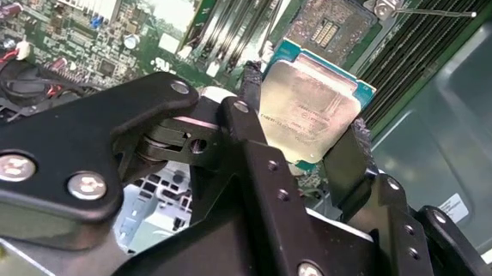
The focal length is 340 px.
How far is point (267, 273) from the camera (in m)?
0.063
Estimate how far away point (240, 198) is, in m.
0.084
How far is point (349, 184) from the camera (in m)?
0.134
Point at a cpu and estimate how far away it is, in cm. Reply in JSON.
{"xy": [313, 110], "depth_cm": 14.3}
